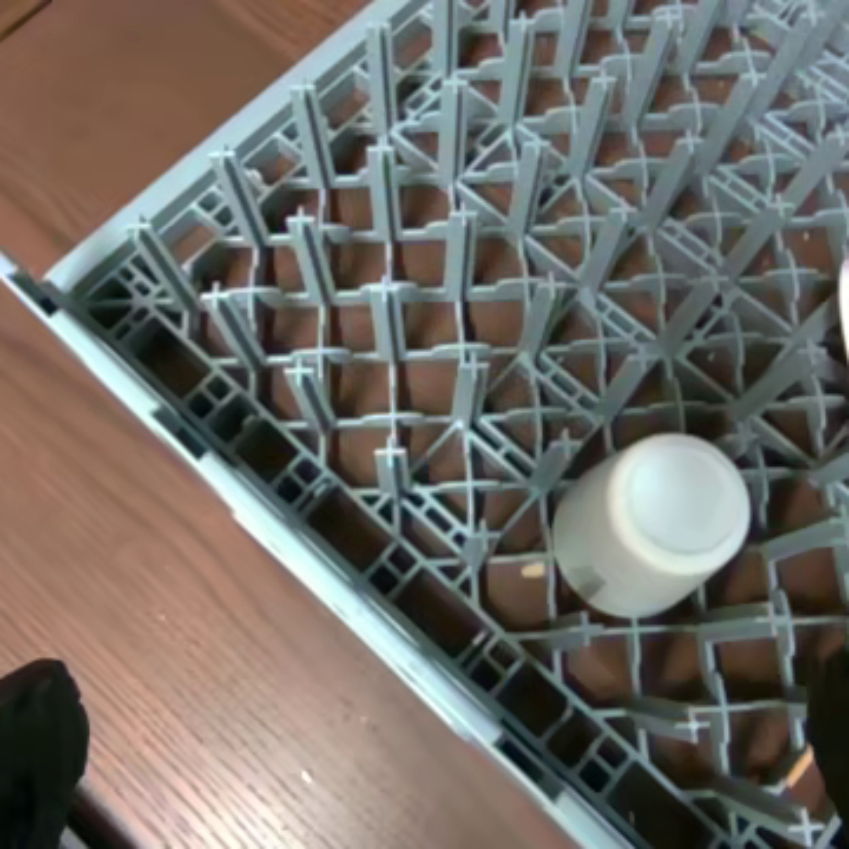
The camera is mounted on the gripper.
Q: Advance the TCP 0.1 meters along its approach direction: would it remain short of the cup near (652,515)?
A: yes
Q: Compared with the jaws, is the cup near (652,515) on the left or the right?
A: right
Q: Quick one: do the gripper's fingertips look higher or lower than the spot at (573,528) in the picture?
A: lower
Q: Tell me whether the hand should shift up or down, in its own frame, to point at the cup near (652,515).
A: down
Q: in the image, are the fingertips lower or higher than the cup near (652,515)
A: lower
